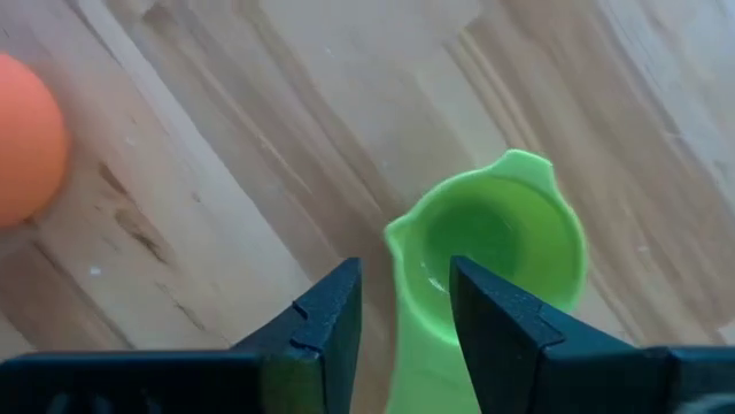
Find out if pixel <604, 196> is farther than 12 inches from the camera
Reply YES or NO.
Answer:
NO
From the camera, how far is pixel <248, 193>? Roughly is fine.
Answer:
Around 7 inches.
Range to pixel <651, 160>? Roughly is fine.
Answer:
I'd say 6 inches.
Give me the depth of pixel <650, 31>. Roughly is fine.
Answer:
Looks like 6 inches.
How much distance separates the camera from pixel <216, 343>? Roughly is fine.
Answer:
Roughly 7 inches from the viewpoint.
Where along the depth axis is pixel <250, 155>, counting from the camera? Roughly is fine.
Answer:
That's 6 inches.
